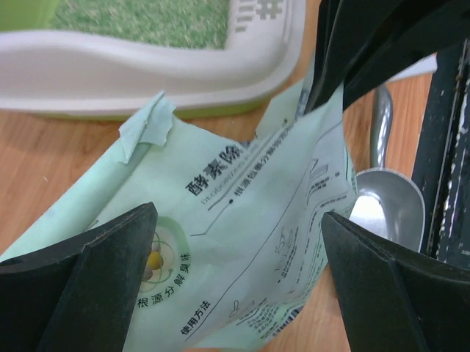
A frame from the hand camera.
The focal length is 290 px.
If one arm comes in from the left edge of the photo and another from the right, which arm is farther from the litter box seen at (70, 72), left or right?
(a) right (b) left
(a) right
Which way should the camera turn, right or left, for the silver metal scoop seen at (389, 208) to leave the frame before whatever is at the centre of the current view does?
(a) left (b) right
(a) left
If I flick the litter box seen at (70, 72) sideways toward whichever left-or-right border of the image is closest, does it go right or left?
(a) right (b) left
(b) left
